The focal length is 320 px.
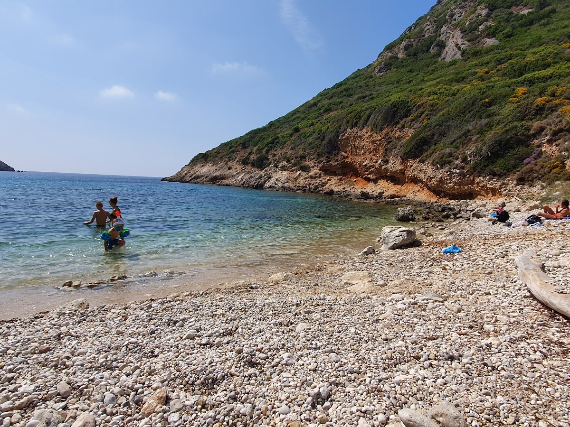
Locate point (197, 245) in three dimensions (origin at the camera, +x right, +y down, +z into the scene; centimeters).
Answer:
(-379, 143, 1438)

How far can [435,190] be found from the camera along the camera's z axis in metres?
33.2

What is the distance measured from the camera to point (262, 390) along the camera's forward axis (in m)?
3.93

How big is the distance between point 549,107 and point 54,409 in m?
36.6

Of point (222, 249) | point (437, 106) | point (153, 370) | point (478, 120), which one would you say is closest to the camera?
point (153, 370)

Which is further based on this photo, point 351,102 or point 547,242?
point 351,102

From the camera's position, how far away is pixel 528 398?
3.26 meters

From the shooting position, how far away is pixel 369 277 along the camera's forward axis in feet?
28.3

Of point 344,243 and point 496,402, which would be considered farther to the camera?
point 344,243

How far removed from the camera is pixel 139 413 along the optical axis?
12.5 ft

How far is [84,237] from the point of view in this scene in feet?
48.7

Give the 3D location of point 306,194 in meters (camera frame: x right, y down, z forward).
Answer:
(3.58, -3.04, 50.69)

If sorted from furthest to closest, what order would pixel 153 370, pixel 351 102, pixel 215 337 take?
pixel 351 102
pixel 215 337
pixel 153 370

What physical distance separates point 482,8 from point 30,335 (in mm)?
88411

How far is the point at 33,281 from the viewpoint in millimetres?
9481

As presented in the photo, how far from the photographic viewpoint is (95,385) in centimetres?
432

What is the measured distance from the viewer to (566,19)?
50.6 meters

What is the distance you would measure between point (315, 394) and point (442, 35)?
88818mm

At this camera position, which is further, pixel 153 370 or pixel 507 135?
pixel 507 135

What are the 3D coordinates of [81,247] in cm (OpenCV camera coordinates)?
(-794, 135, 1318)

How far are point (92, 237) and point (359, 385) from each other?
1458cm

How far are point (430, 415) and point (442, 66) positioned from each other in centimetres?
7116

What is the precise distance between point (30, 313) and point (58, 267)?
367cm
